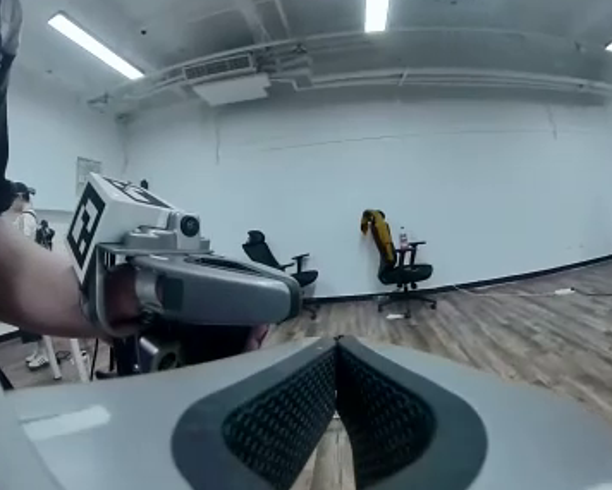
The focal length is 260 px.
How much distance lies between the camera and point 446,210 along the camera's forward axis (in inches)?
121.49

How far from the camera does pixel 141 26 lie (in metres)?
2.199

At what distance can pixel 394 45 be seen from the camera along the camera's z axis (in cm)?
270.6

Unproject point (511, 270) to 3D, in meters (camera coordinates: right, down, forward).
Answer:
(2.825, 0.444, 2.988)

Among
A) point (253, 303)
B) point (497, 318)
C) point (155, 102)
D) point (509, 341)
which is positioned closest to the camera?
point (253, 303)

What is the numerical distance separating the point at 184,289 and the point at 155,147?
4676 millimetres

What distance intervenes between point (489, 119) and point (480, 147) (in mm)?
460

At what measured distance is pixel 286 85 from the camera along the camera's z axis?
3.347m

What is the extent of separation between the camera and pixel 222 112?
356.9cm

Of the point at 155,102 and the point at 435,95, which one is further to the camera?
the point at 155,102

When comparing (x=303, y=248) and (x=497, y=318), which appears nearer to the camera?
(x=497, y=318)

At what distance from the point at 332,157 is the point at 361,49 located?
5.128 feet

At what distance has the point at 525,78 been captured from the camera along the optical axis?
2.250 meters

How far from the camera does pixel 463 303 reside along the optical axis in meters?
2.672

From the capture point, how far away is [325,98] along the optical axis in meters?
3.261

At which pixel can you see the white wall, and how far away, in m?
(478, 196), 2.976 m

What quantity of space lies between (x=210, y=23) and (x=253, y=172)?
6.561 feet

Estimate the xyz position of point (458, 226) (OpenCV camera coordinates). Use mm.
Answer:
(1998, -212, 3073)
